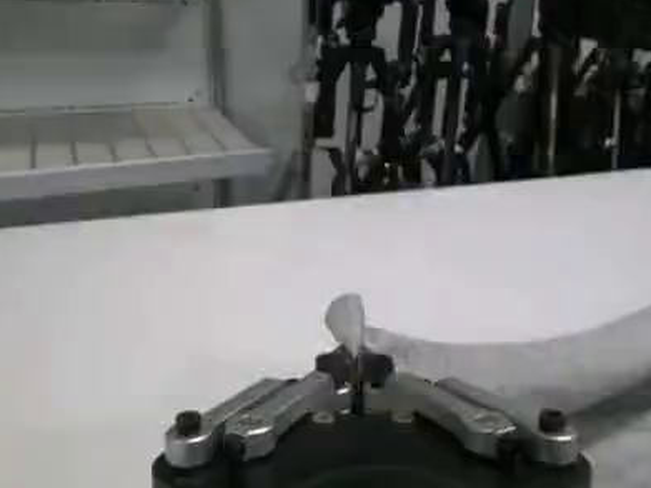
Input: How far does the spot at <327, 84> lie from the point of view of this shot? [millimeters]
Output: 1199 mm
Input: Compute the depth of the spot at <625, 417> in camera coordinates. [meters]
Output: 0.308 m
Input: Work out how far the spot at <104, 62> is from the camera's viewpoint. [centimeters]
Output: 110.5 cm
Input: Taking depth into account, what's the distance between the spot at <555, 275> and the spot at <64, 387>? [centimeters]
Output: 37.9 cm
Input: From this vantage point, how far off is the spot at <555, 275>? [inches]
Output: 18.3 in
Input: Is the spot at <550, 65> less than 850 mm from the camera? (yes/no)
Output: No
